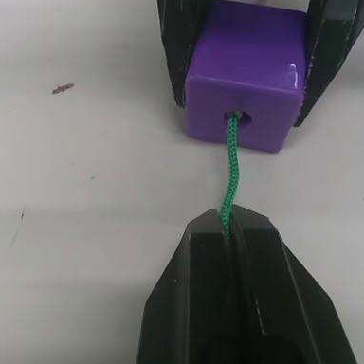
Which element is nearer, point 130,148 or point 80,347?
point 80,347

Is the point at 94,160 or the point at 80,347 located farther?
the point at 94,160

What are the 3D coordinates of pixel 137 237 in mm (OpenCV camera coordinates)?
(-12, 15, 102)

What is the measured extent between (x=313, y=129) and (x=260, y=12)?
0.125 feet

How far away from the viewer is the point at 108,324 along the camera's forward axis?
91mm

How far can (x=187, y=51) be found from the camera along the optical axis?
9.7cm

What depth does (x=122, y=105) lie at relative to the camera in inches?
4.84

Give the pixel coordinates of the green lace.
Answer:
[233,163]

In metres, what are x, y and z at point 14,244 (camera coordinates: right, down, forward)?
(-0.046, 0.017, 0.103)

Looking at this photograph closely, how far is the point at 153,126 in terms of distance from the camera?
0.12 metres

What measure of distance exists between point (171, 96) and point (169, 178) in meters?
0.03

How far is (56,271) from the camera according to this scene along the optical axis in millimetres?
98

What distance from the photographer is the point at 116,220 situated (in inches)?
4.11

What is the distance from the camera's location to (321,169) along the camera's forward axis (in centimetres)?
10.9

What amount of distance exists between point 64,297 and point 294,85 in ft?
0.26

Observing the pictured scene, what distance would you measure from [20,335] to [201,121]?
72 millimetres

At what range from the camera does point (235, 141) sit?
10.4 cm

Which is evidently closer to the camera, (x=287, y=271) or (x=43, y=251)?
(x=287, y=271)
